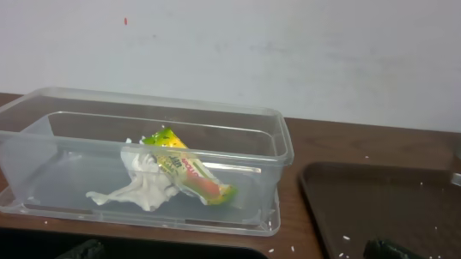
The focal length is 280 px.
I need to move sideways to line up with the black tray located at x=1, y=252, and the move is two hundred twelve millimetres to the left.
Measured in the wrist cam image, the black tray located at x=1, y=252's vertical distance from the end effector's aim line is one hundred eighteen millimetres down.
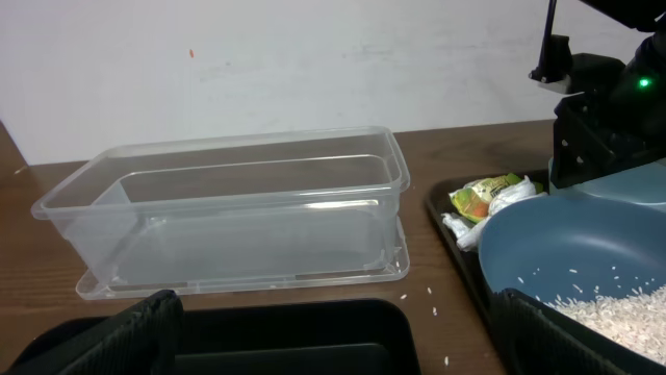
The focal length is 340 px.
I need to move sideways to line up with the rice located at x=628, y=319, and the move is two hundred twenty-three millimetres to the right.
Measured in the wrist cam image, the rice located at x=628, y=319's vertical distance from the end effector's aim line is one hundred twenty-nine millimetres down.
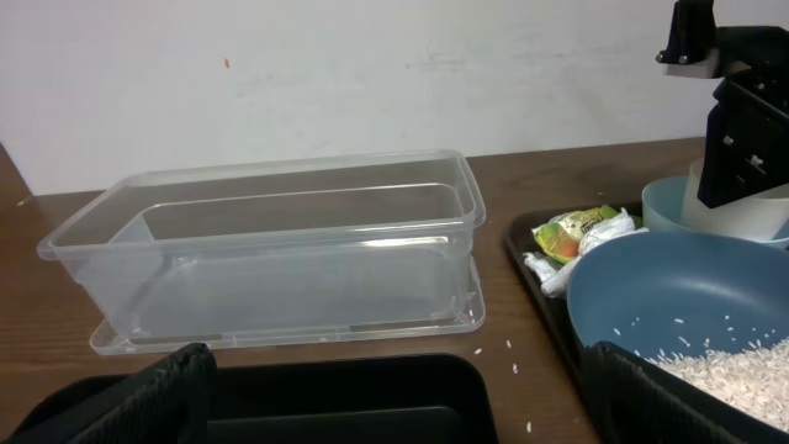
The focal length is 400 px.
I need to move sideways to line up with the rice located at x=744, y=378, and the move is two hundred twenty-three millimetres to the right.
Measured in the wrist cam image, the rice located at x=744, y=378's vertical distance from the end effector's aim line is one hundred twenty-nine millimetres down.
